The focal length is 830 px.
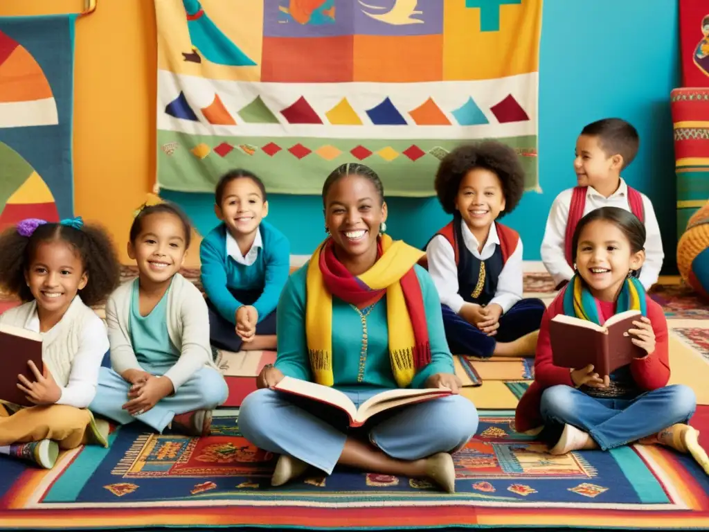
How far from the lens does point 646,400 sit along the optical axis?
2049 mm

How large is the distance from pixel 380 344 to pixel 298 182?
2.39 m

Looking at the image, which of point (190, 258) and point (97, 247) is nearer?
point (97, 247)

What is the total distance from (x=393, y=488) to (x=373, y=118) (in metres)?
2.73

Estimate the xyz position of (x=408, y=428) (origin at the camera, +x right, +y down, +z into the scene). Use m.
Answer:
(0.12, 0.36, 1.85)

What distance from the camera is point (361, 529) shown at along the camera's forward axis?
1.63 meters

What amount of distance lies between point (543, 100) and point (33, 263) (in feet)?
9.69

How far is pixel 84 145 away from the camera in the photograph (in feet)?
14.5

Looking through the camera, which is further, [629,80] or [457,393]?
[629,80]

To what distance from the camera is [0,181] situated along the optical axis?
171 inches

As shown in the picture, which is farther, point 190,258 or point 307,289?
point 190,258

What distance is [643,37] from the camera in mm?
4250

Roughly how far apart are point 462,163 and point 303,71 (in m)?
1.39

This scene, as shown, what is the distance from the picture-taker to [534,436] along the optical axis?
85.8 inches

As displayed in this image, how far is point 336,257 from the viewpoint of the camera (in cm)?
203

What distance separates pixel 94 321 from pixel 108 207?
247 centimetres

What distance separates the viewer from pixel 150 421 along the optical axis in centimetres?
218

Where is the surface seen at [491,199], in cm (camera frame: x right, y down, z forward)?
(50, -24, 306)

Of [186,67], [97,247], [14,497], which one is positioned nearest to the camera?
[14,497]

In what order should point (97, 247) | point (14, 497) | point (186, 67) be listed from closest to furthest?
point (14, 497) → point (97, 247) → point (186, 67)

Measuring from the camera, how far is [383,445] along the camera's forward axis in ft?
6.20

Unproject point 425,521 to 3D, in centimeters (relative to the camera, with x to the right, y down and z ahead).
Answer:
(14, 51, 165)

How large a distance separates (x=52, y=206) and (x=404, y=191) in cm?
183
